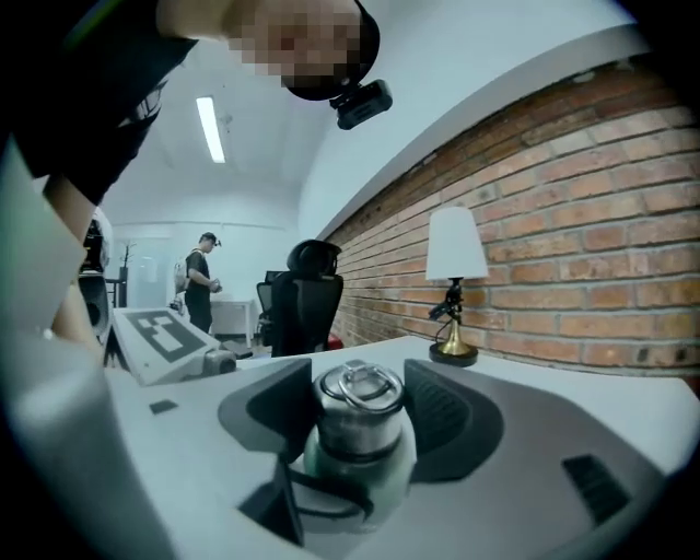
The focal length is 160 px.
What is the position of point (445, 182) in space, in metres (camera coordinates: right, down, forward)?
(0.322, -0.338, 0.496)

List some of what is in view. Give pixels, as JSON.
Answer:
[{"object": "shiny lid", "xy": [358, 386]}]

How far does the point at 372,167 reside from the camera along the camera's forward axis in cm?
66.8

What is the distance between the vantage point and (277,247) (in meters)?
3.02

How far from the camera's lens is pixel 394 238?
2.474 feet

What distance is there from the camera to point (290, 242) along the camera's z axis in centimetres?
313.5

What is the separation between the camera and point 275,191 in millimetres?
3031

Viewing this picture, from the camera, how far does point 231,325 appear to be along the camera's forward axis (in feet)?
8.13

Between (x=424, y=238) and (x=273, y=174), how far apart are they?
3.54 m

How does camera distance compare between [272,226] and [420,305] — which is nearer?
[420,305]

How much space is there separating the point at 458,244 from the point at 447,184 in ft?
1.01

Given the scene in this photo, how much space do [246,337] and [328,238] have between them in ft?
7.14

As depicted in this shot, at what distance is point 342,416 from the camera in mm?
71

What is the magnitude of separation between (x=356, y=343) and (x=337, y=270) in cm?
62.3

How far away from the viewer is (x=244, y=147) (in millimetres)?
2006

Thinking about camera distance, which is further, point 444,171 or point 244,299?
point 244,299

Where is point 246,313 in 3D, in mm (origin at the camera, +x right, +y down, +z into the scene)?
(-1805, 603, 2439)

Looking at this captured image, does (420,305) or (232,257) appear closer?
(420,305)
